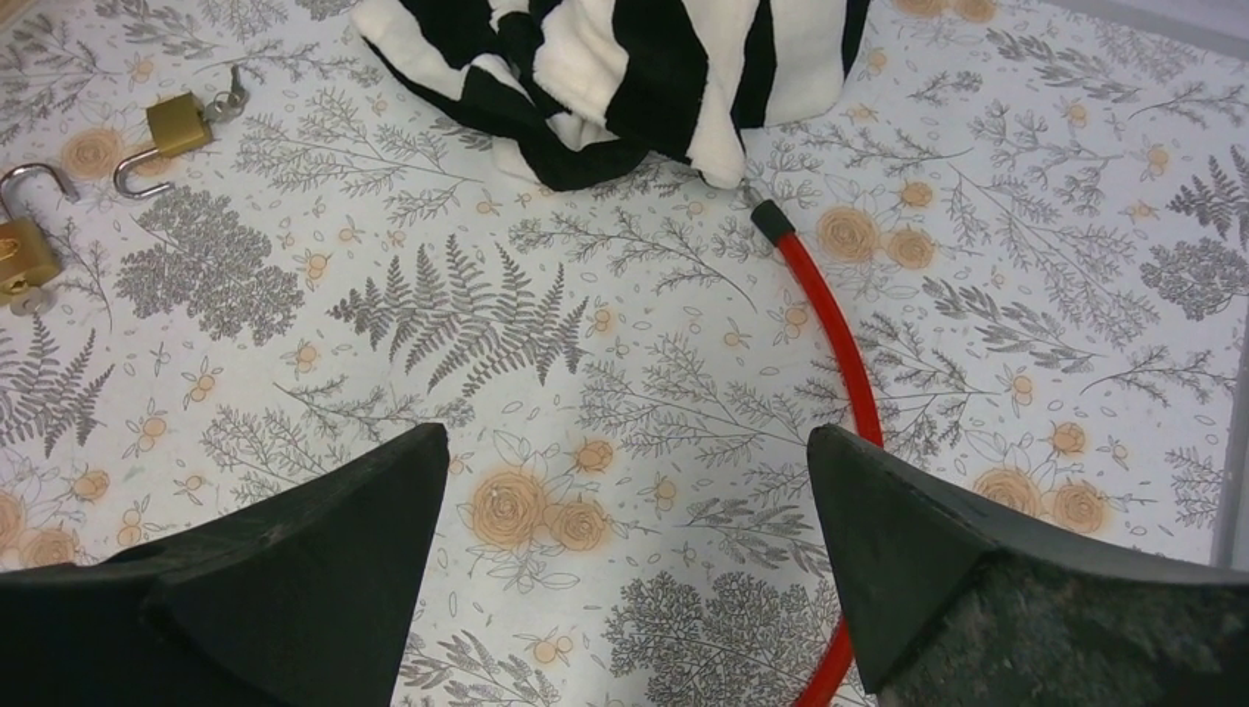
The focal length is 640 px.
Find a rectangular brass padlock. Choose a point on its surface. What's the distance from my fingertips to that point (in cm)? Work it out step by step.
Where the fingertips would meet: at (627, 439), depth ≈ 14.9 cm
Rectangular brass padlock: at (28, 258), depth ≈ 37.9 cm
Forward = object depth - fingertip depth = 37.9 - 14.9 = 23.0 cm
Right of the fingertips ≈ -36.1 cm
Down from the fingertips ≈ -8.0 cm
Straight-line distance = √(forward² + right² + down²) = √(23.0² + (-36.1)² + (-8.0)²) = 43.5 cm
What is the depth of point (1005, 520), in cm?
8.9
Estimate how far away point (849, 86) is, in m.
0.43
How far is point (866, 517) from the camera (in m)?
0.11
